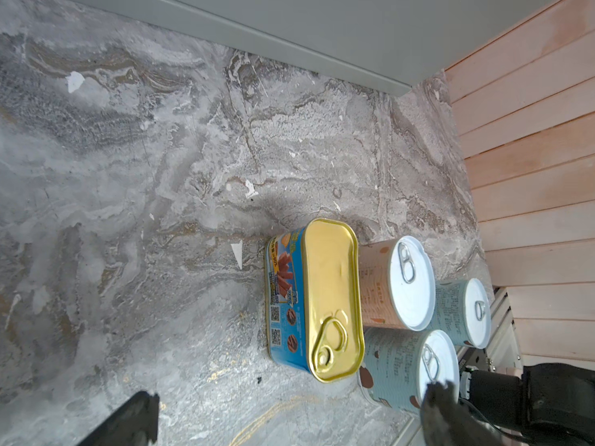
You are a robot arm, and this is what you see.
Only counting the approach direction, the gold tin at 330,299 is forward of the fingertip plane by 0.092 m.
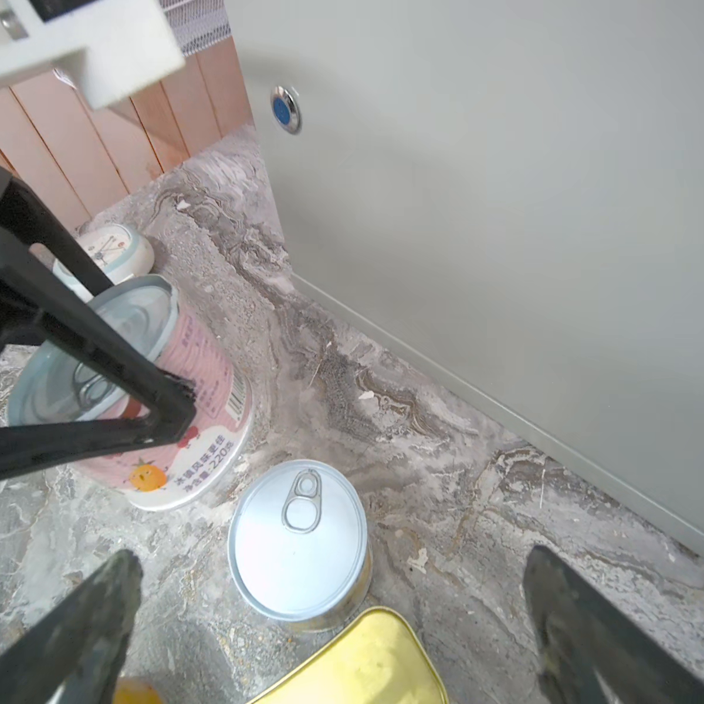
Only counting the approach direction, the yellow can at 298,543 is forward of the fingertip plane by 0.079 m.
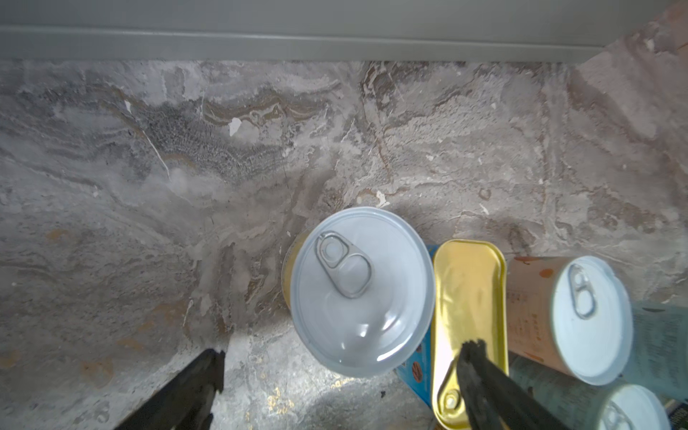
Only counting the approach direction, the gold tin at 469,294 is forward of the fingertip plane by 0.051 m.
